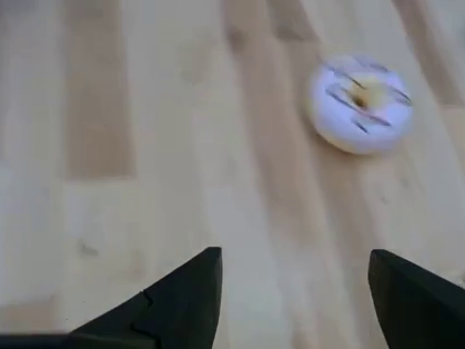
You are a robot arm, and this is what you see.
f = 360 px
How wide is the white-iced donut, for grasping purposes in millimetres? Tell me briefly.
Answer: 81 millimetres wide.
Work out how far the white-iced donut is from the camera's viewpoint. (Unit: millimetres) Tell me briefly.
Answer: The camera is 271 millimetres from the white-iced donut.
